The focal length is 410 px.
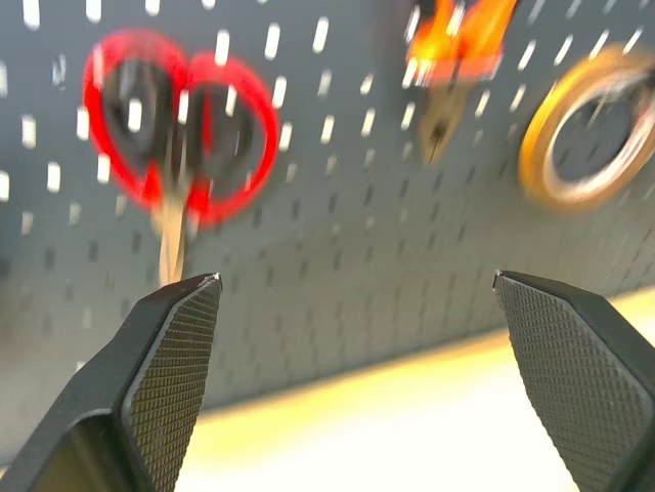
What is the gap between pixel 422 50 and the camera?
0.588 ft

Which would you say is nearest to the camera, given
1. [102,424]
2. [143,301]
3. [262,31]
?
[102,424]

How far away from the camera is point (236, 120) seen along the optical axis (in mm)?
176

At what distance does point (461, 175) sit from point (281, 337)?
0.176 metres

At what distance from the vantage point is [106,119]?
0.175 meters

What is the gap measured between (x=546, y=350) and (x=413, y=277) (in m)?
0.222

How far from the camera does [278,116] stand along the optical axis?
0.207 meters

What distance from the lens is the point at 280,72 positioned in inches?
7.66

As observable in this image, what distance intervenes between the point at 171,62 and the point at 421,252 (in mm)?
198

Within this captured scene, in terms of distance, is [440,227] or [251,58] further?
[440,227]

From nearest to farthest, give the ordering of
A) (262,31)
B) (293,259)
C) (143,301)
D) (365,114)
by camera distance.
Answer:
1. (143,301)
2. (262,31)
3. (365,114)
4. (293,259)

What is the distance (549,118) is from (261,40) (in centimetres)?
17.1

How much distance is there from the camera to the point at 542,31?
0.692ft

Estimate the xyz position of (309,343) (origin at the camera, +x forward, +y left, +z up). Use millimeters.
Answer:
(325, 15, -76)

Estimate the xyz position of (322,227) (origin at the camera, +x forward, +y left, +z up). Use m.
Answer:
(0.255, 0.004, 0.014)

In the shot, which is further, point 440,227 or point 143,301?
point 440,227

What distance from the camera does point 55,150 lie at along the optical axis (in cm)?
19.0

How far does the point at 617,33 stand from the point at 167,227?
267 millimetres

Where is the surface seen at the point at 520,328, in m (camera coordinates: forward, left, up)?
(0.095, -0.045, -0.019)

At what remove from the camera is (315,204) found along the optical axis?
243 millimetres

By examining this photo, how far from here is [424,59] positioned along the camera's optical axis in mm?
180

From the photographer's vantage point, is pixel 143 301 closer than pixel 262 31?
Yes

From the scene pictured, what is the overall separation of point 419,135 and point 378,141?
0.079 ft
